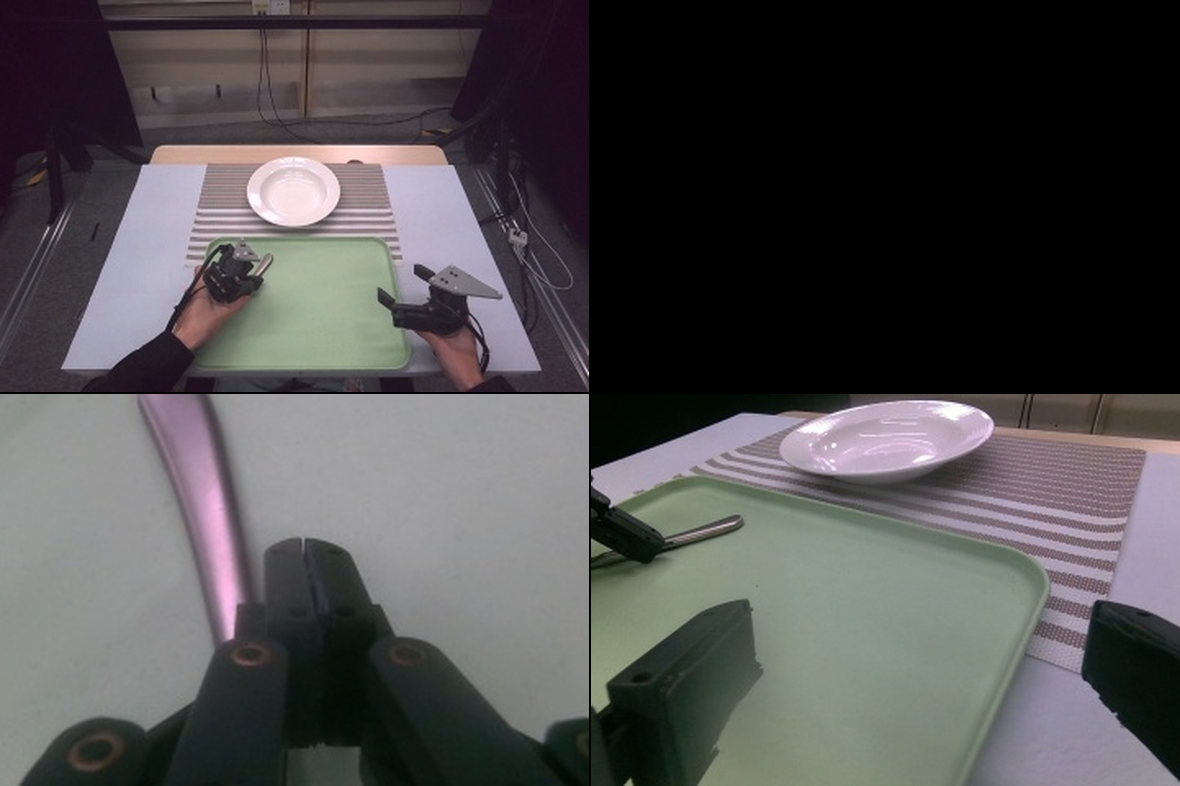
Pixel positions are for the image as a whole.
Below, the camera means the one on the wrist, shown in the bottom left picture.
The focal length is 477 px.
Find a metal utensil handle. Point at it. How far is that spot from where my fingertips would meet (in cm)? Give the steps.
Where the fingertips would meet: at (297, 581), depth: about 11.4 cm
Metal utensil handle: at (196, 488), depth: about 12.2 cm
Ahead = object depth - fingertip depth = 12.2 - 11.4 = 0.8 cm
Right of the fingertips: about -2.5 cm
Down from the fingertips: about -2.3 cm
Straight-line distance = sqrt(ahead^2 + right^2 + down^2) = sqrt(0.8^2 + (-2.5)^2 + (-2.3)^2) = 3.5 cm
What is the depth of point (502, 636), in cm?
11.3
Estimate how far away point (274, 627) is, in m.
0.07
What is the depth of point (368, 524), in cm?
12.1
